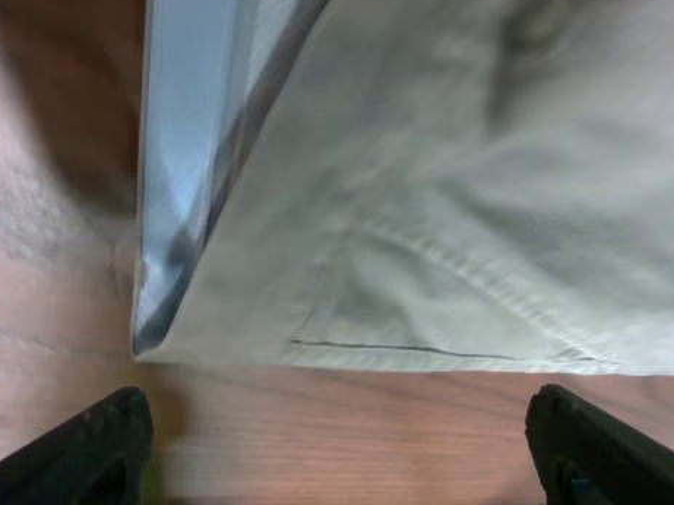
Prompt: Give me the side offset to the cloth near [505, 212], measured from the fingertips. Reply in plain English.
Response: Measured left/right from the fingertips, the cloth near [505, 212] sits 51 mm to the right.

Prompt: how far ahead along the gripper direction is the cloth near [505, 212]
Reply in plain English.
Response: The approach-axis offset between the TCP and the cloth near [505, 212] is 66 mm.

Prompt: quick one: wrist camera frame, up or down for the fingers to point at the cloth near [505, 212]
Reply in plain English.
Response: From the wrist cam's viewpoint, getting the tool on the cloth near [505, 212] means going up.

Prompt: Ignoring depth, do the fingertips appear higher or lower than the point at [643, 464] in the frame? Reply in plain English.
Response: In the frame, the fingertips appear higher than the point at [643, 464].

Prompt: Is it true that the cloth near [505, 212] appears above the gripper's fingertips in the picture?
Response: Yes.

